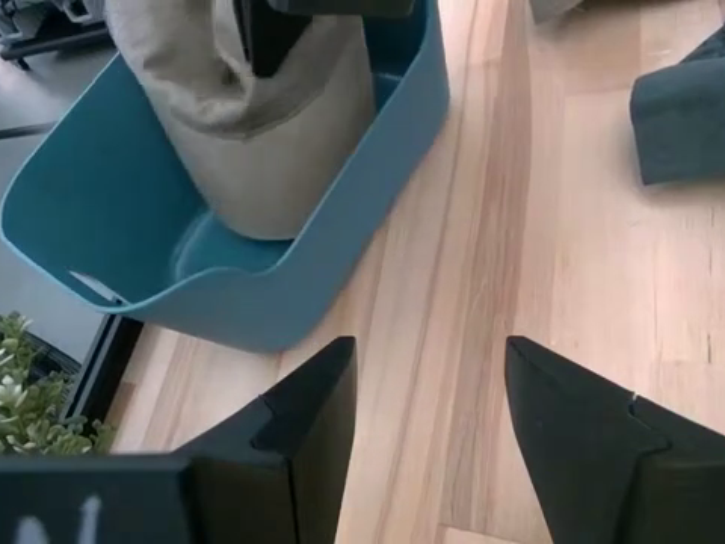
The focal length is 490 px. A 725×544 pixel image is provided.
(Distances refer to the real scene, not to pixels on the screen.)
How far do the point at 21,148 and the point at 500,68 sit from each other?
8.633 ft

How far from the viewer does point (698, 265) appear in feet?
0.775

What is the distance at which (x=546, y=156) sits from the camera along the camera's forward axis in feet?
0.994

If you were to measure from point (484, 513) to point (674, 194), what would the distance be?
0.643 feet

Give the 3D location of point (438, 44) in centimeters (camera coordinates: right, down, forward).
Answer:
(4.8, -14.2, 30.3)

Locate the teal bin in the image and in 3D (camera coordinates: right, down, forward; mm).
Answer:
[354,227], at (-4, -26, 291)

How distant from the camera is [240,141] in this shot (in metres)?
0.289

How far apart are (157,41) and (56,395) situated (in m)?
0.196

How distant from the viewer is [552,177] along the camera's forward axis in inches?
11.56

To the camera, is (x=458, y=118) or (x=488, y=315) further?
(x=458, y=118)

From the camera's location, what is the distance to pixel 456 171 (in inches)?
12.80

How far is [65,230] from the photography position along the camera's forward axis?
307 millimetres

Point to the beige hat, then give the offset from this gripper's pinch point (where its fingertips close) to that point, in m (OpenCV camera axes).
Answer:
(257, 112), offset (-0.073, -0.108, 0.163)

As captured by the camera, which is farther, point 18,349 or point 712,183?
point 712,183

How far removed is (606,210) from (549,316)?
0.236 ft

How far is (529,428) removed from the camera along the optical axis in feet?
0.293

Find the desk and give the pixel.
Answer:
(627, 272)

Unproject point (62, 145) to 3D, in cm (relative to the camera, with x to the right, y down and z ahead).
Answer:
(-18.8, -7.9, 31.6)

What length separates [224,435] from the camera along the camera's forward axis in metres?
0.065
